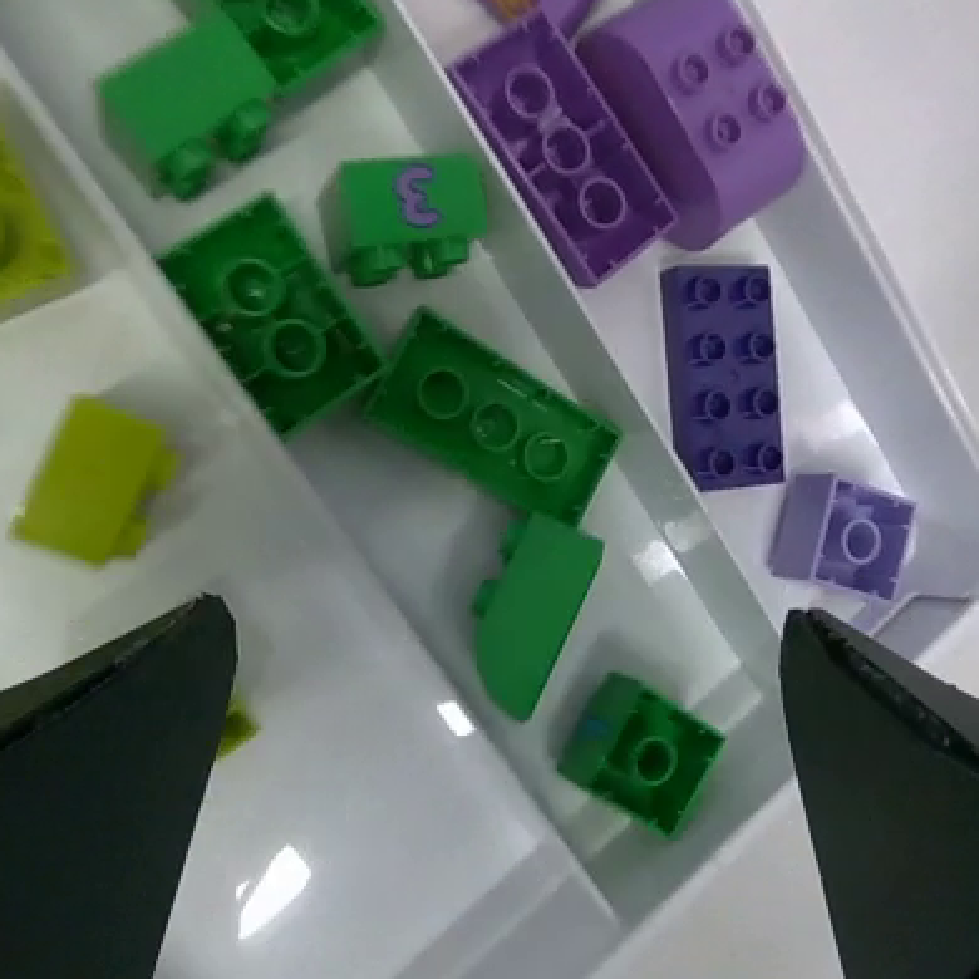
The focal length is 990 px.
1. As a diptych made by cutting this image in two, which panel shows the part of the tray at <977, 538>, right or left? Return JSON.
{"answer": "right"}
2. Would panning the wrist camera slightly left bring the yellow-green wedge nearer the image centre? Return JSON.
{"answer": "yes"}
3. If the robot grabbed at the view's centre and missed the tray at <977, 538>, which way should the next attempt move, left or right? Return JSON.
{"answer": "right"}
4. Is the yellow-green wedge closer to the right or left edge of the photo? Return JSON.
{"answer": "left"}
